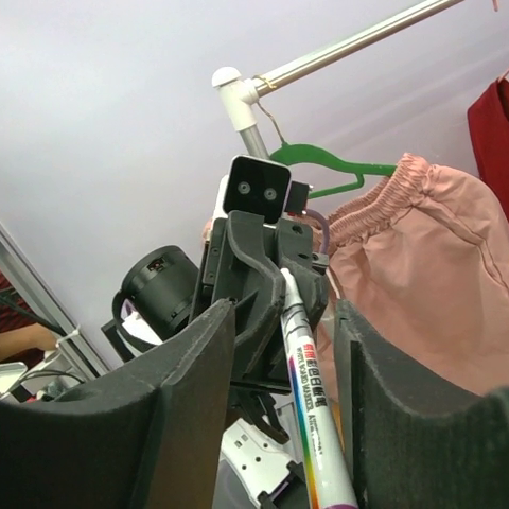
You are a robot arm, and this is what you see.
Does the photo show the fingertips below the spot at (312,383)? no
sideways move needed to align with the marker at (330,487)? 1.3 cm right
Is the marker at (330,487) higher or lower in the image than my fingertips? lower
